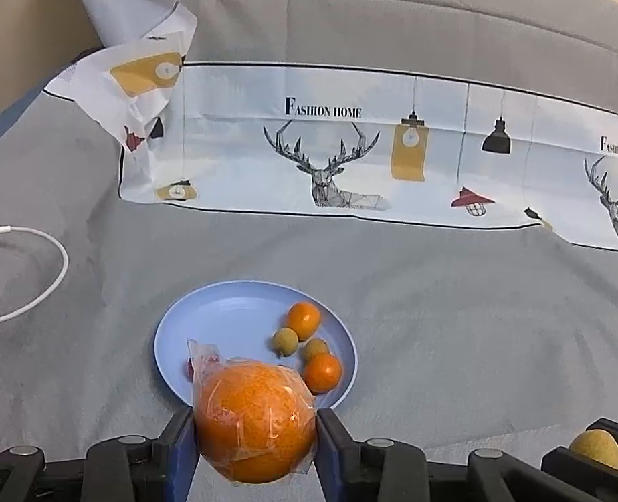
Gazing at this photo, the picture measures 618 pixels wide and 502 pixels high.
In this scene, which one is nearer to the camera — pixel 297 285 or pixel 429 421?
pixel 429 421

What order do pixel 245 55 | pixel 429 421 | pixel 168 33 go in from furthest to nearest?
pixel 245 55 > pixel 168 33 > pixel 429 421

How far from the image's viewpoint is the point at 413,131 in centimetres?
82.6

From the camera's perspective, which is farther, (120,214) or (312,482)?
(120,214)

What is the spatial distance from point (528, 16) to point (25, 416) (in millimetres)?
924

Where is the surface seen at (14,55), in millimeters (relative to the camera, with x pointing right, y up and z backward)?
(-605, 432, -861)

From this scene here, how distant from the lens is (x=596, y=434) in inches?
6.53

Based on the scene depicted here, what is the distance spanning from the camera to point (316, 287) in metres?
0.597

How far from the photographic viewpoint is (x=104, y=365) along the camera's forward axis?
0.441 meters

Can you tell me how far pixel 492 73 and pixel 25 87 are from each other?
923mm

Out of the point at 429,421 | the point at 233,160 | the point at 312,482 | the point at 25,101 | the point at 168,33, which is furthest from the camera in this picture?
the point at 233,160

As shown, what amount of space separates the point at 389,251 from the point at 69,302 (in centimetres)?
42.3

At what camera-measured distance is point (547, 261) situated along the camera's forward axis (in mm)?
715

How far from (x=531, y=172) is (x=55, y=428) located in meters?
0.860

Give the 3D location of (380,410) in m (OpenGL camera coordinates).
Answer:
(0.070, -0.150, -0.455)

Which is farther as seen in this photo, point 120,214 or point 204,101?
point 204,101

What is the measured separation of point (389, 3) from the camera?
2.406 feet

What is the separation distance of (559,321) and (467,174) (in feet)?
1.134

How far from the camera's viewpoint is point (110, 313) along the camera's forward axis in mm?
502

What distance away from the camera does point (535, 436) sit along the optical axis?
44.1 centimetres

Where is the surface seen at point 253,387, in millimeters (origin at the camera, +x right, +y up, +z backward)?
(-14, -36, -127)

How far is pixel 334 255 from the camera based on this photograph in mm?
657

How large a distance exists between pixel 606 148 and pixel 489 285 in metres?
0.473
